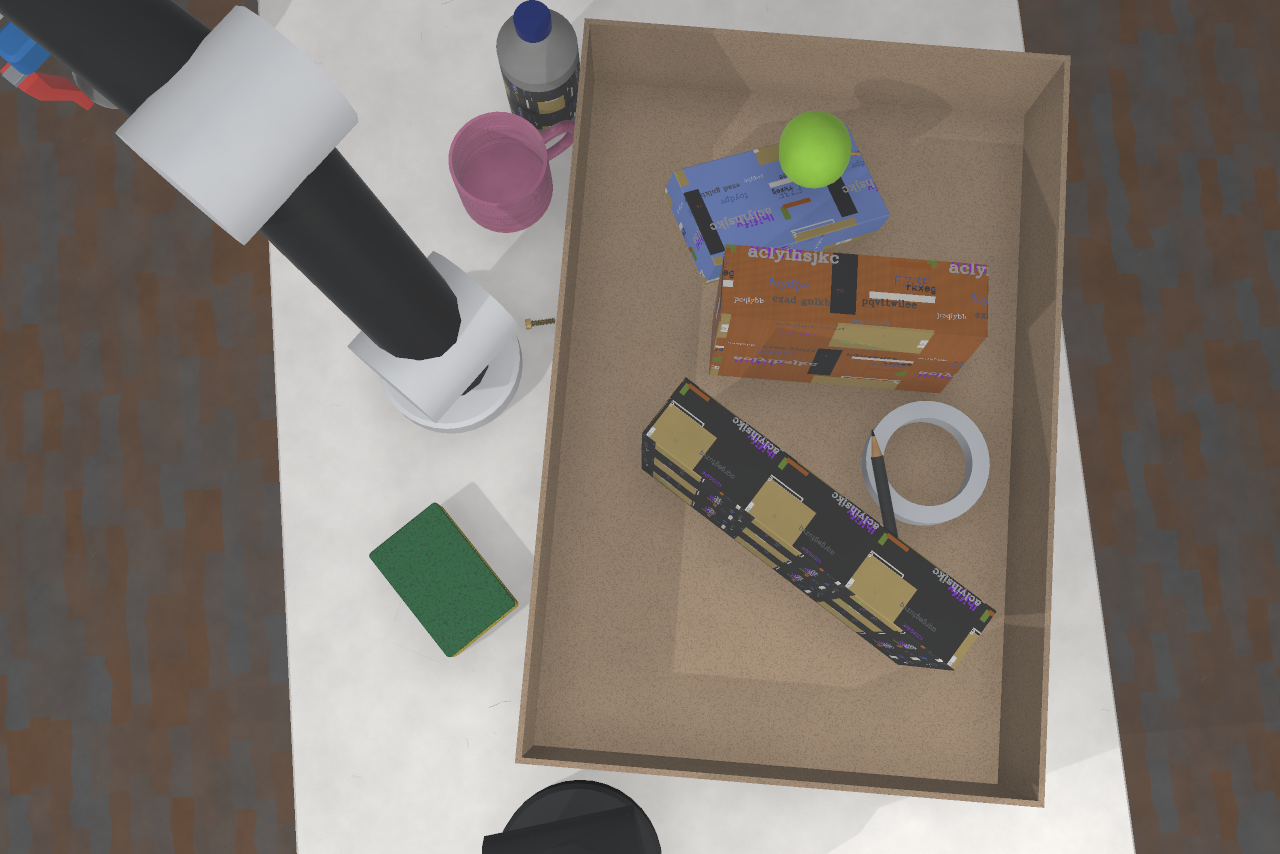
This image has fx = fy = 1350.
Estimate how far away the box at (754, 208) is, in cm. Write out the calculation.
Actual size ≈ 17.5 cm
Opposite edges: (681, 230), (870, 174)
Size in the image = √((870 - 681)² + (230 - 174)²) = 197 px
Distance from the camera = focal length · actual size / size in the image = 1350 · 17.5 / 197 = 119.9 cm
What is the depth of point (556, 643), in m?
1.147
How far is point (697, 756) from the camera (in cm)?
113.3
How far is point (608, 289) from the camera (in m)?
1.195
